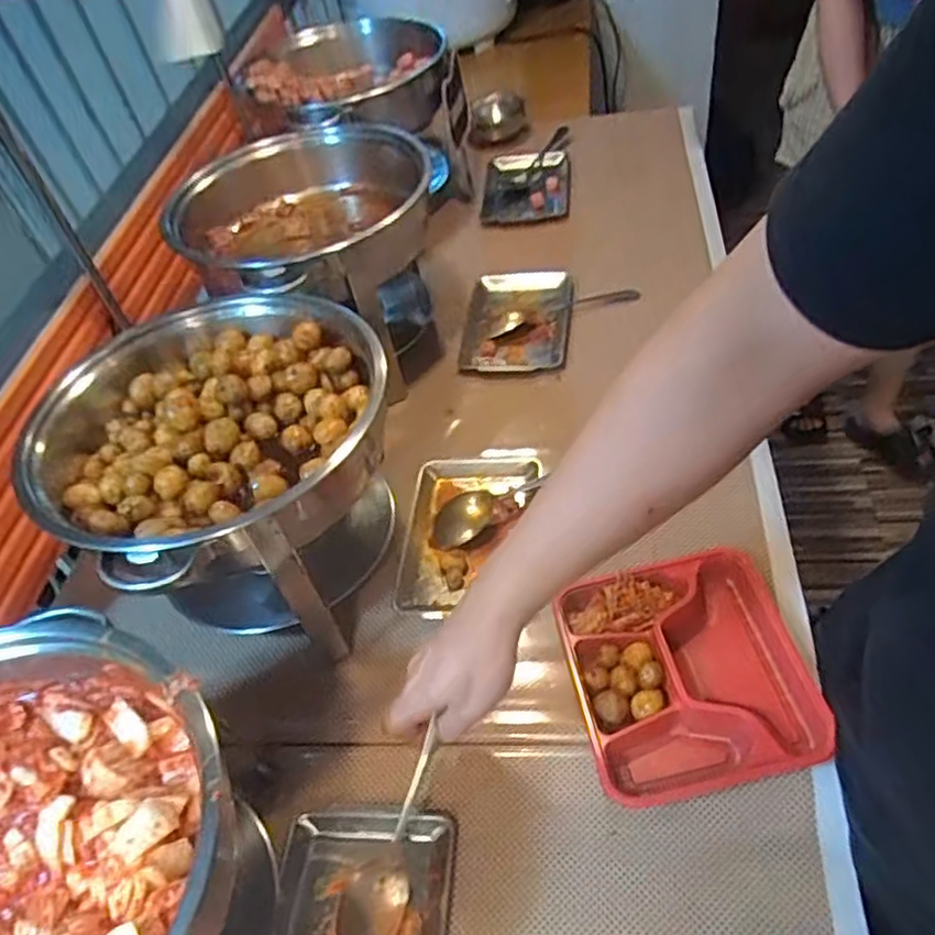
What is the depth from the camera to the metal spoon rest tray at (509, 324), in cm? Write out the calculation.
Opposite edges: (464, 324), (571, 324)
Actual size across the view ≈ 14.5 cm
Size in pixels = 571 - 464 = 107 px
Focal length ≈ 740 px
Distance = focal length * actual size / size in pixels = 740 * 14.5 / 107 = 100.3 cm
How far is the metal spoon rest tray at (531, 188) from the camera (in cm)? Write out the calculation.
Opposite edges: (482, 190), (571, 189)
Actual size across the view ≈ 14.7 cm
Size in pixels = sqrt((571 - 482)^2 + (190 - 189)^2) = 89 px
Distance = focal length * actual size / size in pixels = 740 * 14.7 / 89 = 122.2 cm
